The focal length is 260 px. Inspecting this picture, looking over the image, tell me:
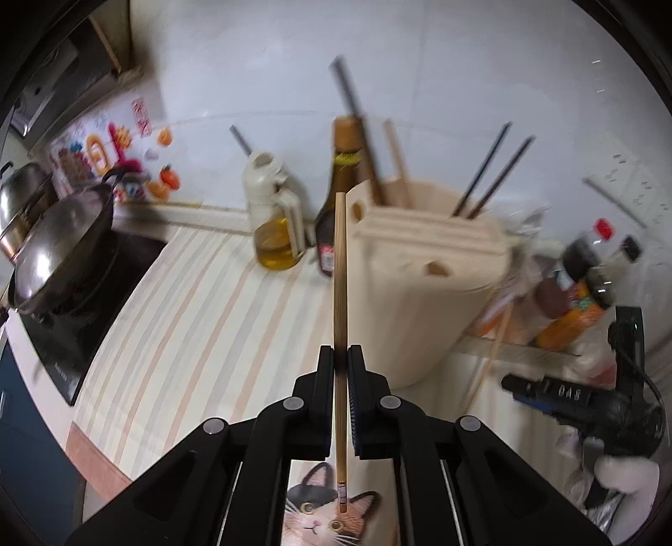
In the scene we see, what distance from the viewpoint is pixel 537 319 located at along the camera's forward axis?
255 millimetres

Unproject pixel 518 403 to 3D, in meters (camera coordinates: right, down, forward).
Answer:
(0.256, 0.167, 0.270)

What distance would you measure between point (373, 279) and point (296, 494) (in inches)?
9.71

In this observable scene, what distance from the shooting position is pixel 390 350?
21.7cm

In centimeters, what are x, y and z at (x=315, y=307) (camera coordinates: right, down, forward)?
(-3.1, 3.1, 36.2)

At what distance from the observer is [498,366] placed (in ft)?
1.010

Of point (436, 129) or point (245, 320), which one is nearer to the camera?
point (436, 129)

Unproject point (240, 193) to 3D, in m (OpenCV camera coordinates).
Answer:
(-0.165, -0.156, 0.397)

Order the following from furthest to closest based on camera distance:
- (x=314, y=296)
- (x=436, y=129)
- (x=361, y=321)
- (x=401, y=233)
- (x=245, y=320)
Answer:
(x=314, y=296), (x=245, y=320), (x=436, y=129), (x=361, y=321), (x=401, y=233)

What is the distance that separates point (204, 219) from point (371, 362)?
41.3 centimetres

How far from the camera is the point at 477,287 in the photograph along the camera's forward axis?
153 mm

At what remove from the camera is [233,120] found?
288 millimetres

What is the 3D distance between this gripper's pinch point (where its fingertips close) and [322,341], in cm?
20.6

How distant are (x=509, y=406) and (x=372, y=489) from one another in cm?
21.4

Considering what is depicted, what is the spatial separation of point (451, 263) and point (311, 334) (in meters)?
0.222

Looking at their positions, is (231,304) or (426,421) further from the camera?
(231,304)

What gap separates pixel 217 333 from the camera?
0.330 meters

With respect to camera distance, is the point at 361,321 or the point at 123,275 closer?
the point at 361,321

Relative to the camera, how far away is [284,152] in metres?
0.318

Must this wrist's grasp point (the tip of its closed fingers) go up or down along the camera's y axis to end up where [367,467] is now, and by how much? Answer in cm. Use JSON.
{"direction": "down", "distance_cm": 16.8}

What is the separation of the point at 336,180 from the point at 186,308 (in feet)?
0.947

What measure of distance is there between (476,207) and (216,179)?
395 mm

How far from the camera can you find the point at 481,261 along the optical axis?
0.165m

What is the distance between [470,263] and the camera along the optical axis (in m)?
0.163

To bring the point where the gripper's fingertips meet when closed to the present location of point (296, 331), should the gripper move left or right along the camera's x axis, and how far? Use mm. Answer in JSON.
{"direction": "left", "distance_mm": 54}

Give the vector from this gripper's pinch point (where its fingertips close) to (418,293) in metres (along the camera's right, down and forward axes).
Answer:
(0.051, -0.030, 0.025)

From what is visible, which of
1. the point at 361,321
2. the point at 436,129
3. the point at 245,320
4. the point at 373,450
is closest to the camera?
the point at 373,450
